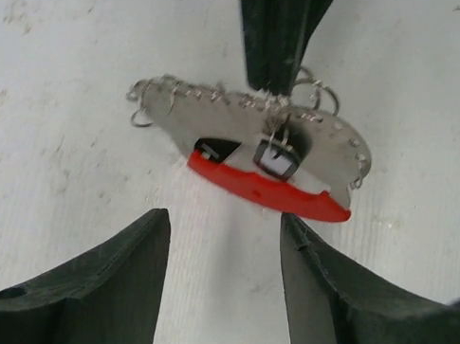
Query: fingers to the red grip how far
Report lengths in millimetres. Number only.
Result: 83
